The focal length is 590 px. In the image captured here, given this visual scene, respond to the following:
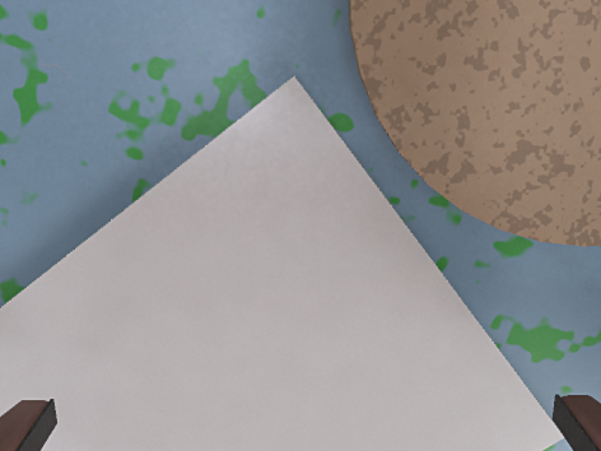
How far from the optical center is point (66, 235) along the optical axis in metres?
0.129

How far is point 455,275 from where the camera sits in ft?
0.437

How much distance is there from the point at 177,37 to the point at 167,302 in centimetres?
5.6

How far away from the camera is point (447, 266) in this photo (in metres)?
0.133

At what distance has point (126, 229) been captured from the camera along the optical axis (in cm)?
12.5

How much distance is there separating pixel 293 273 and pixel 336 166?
25 mm

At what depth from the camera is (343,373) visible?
0.444 feet

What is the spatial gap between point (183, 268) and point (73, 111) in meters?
0.040

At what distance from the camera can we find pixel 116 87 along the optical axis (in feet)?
0.394

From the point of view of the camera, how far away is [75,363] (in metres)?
0.134

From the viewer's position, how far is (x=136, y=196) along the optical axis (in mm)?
127

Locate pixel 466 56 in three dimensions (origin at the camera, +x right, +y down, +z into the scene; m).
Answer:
(0.032, -0.033, 0.116)

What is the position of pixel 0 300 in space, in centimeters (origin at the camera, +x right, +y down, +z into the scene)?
(-6.9, 1.7, 13.3)

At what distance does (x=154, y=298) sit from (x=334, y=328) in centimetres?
4.0
